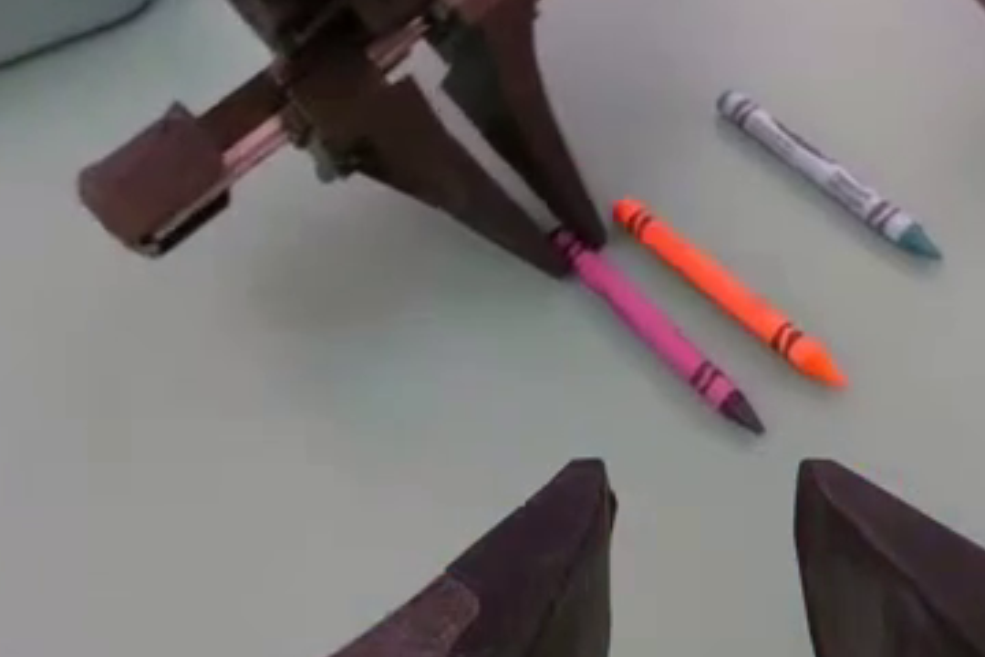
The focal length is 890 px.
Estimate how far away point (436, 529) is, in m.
0.240
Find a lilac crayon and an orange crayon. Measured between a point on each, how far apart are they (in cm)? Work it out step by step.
Lilac crayon: at (633, 310), depth: about 25.6 cm
Orange crayon: at (792, 343), depth: about 24.5 cm
Offset in the image plane: about 4.5 cm
Depth offset = 25.6 - 24.5 = 1.1 cm
Total distance = sqrt(offset in the image plane^2 + depth offset^2) = sqrt(4.5^2 + 1.1^2) = 4.6 cm
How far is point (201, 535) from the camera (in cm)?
24.7
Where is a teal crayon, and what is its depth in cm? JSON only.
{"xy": [865, 203], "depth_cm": 26.4}
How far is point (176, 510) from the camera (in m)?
0.252
